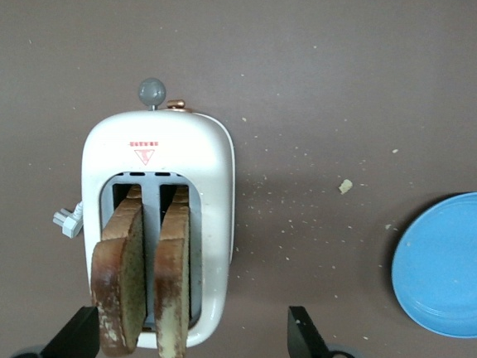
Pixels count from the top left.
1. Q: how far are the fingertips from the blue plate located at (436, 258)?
40.3 centimetres
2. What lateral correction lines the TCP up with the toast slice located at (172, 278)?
1.7 centimetres left
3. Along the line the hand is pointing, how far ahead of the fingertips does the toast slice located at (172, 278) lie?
4.4 centimetres
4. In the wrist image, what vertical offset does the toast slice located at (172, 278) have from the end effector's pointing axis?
0.2 centimetres up
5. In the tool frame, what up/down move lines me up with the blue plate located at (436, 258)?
4.9 centimetres down
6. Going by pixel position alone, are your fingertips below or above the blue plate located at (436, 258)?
below
